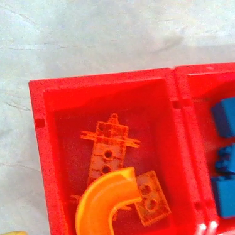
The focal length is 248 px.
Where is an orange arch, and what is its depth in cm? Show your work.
Position in the image: (106, 207)
Edge pixels: (76, 217), (140, 200)
Apparent span = √((140 − 76)² + (217 − 200)²) = 66 px
Real span ≈ 6.0 cm
Depth = focal length × real span ÷ apparent span = 248 × 6.0 ÷ 66 = 22.5 cm
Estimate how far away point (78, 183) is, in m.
0.252
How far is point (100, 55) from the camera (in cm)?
28.8
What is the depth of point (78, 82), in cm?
19.8
